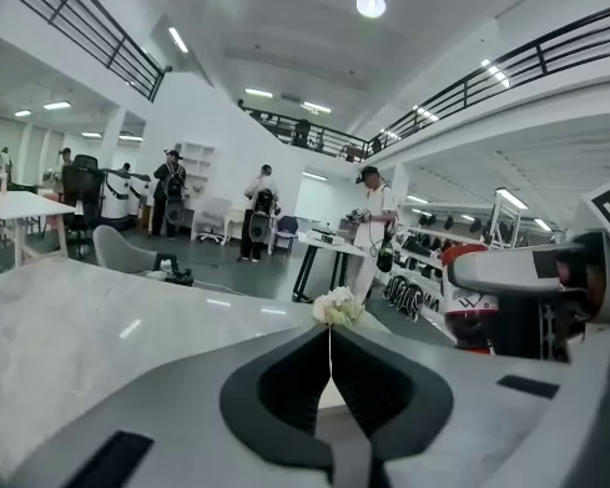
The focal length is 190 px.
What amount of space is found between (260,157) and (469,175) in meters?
4.427

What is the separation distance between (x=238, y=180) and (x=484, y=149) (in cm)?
434.5

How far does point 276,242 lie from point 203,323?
3.725 m

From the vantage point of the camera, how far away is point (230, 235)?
3.919m

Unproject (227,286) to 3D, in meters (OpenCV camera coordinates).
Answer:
(-0.904, 0.498, 2.136)

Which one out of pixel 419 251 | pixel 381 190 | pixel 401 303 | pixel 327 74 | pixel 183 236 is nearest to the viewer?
pixel 381 190

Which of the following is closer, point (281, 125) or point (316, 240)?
point (316, 240)

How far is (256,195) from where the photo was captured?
9.616 feet

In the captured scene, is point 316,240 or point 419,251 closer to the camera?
point 316,240

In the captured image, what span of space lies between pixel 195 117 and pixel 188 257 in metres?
3.000

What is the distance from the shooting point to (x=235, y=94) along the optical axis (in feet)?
22.239

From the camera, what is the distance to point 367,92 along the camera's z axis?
17.550 ft

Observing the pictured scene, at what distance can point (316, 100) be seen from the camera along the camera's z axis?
6.577 meters

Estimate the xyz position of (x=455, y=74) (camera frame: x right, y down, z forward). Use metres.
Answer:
(3.727, -4.318, 2.769)

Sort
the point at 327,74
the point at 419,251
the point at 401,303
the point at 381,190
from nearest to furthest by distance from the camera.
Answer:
1. the point at 381,190
2. the point at 401,303
3. the point at 419,251
4. the point at 327,74

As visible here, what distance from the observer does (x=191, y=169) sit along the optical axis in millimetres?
3477

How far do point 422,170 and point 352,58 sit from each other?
4.105m

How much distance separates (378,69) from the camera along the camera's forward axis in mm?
4111

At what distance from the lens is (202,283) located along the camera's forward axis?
2015 millimetres

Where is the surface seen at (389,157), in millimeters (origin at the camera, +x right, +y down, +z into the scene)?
(1867, -1924, 3668)

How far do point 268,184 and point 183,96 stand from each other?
3104 mm

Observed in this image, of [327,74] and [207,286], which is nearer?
[207,286]

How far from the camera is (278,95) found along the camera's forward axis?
6721 millimetres
